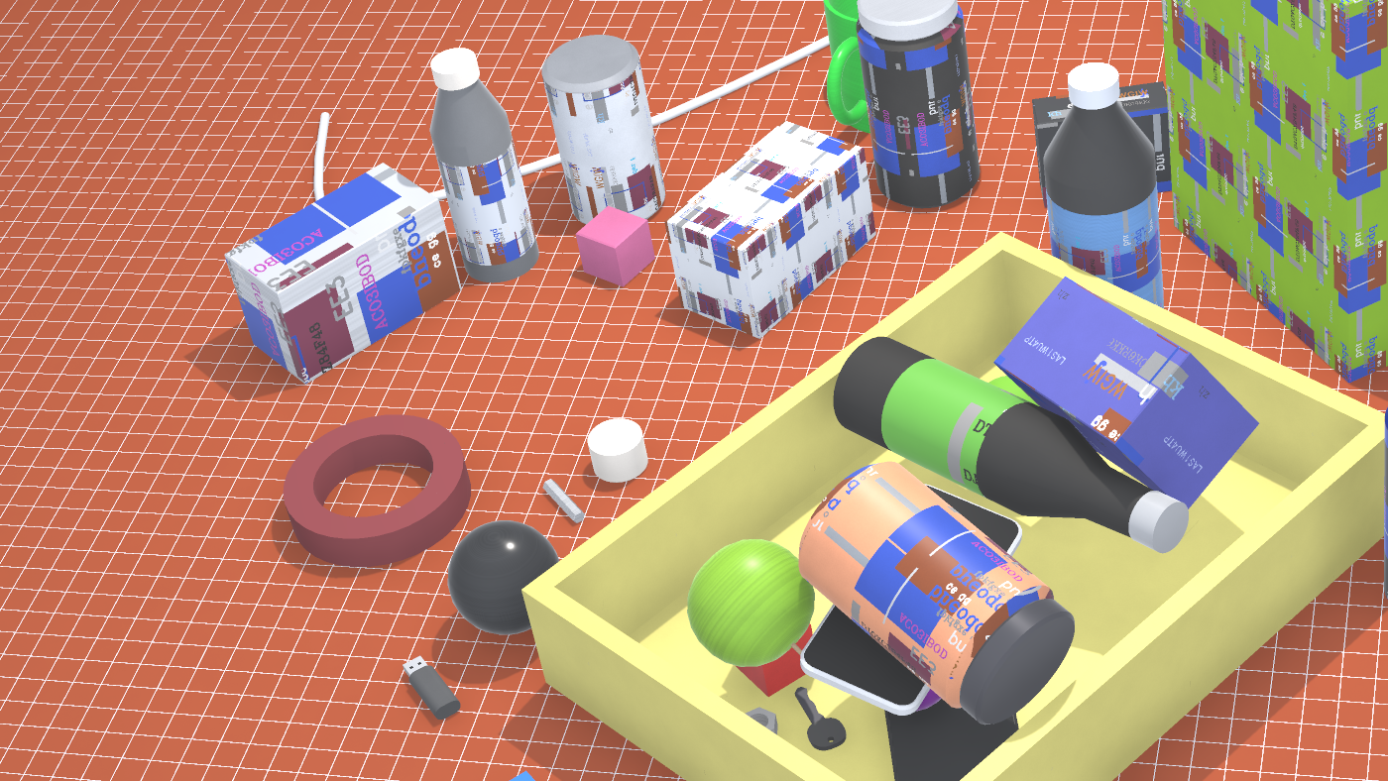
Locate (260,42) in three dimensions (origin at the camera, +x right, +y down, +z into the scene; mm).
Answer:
(-338, -271, 2232)

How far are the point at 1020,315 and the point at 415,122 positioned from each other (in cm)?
54.0

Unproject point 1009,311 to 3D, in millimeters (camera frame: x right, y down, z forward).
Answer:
(198, -49, 1801)

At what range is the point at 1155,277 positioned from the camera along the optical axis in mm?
1765

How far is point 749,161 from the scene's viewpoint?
6.186 feet

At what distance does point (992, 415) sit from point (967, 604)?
172 millimetres

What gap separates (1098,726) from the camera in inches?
58.92

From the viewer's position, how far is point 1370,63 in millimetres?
1599

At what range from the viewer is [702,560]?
1685 millimetres

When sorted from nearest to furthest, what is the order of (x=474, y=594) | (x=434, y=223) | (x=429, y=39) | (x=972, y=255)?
(x=474, y=594) → (x=972, y=255) → (x=434, y=223) → (x=429, y=39)

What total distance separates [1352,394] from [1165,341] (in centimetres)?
22.4

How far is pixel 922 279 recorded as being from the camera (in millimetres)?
1881

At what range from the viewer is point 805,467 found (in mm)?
1719

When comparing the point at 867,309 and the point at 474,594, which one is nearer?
the point at 474,594

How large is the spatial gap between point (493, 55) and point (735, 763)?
2.658 feet

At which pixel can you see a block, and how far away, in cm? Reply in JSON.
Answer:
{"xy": [615, 246], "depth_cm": 190.2}

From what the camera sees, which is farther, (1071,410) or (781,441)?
(781,441)

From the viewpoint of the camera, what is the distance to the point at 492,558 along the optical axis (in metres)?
1.643

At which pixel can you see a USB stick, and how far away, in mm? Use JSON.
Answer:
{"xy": [431, 688], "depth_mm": 1646}
